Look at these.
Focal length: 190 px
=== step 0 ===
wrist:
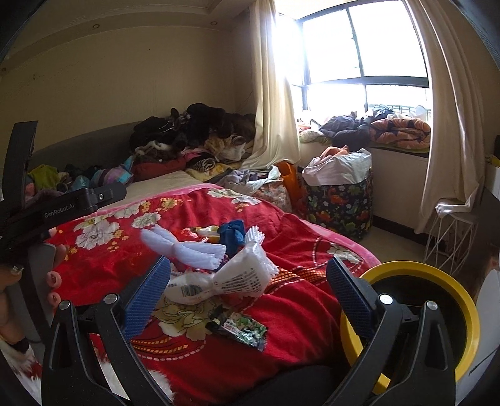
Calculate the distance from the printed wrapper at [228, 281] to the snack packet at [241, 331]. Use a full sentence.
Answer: A string stretched from the printed wrapper at [228, 281] to the snack packet at [241, 331] would measure 6.9 cm.
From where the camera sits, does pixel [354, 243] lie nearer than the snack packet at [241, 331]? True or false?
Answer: False.
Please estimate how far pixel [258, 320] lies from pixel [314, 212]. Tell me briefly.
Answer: Pixel [258, 320] and pixel [314, 212] sit about 120.0 cm from each other.
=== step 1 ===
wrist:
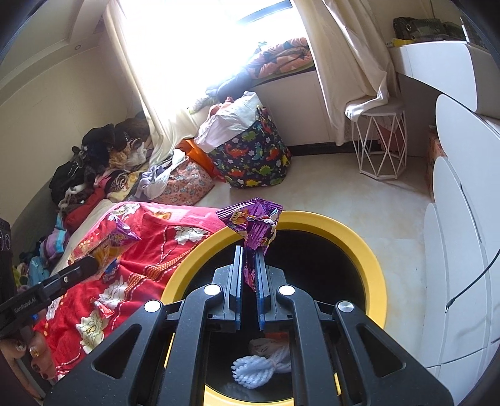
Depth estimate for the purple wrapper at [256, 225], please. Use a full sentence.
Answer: Measured from the camera, the purple wrapper at [256, 225] is 12.4 cm away.
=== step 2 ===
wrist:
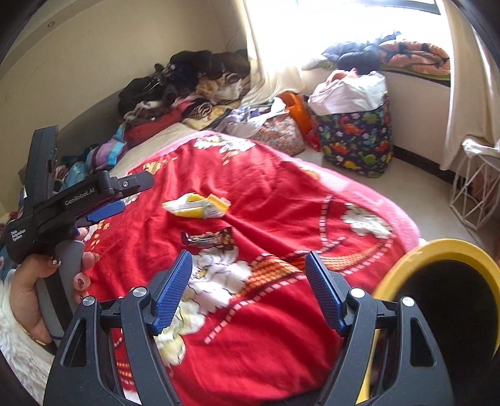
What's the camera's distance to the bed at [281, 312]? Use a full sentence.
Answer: The picture puts the bed at [281, 312] at a depth of 17.3 cm.
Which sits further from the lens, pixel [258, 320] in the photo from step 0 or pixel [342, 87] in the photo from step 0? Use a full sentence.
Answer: For pixel [342, 87] in the photo from step 0 versus pixel [258, 320] in the photo from step 0, the deeper object is pixel [342, 87] in the photo from step 0.
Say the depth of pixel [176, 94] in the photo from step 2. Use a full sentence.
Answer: Relative to the camera, pixel [176, 94] in the photo from step 2 sits at a depth of 135.9 cm.
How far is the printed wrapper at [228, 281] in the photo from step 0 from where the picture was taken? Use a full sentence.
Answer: Along the camera's viewing axis, the printed wrapper at [228, 281] in the photo from step 0 is 23.8 cm out.
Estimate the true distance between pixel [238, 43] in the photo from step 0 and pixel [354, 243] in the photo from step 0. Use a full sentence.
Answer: Pixel [238, 43] in the photo from step 0 and pixel [354, 243] in the photo from step 0 are 304.6 cm apart.
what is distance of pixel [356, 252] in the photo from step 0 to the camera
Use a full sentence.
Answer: From the lens, pixel [356, 252] in the photo from step 0 is about 35.0 cm away.
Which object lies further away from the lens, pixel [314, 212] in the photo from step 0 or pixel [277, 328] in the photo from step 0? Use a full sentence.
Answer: From the camera's viewpoint, the farther of pixel [314, 212] in the photo from step 0 and pixel [277, 328] in the photo from step 0 is pixel [314, 212] in the photo from step 0.
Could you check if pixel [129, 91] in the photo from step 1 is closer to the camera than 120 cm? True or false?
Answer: False.
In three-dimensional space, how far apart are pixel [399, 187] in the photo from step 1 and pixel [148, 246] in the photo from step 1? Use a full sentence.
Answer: Pixel [148, 246] in the photo from step 1 lies at a distance from pixel [399, 187] in the photo from step 1 of about 114.7 cm.
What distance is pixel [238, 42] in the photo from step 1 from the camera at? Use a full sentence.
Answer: The camera sees pixel [238, 42] in the photo from step 1 at a depth of 124.6 cm.
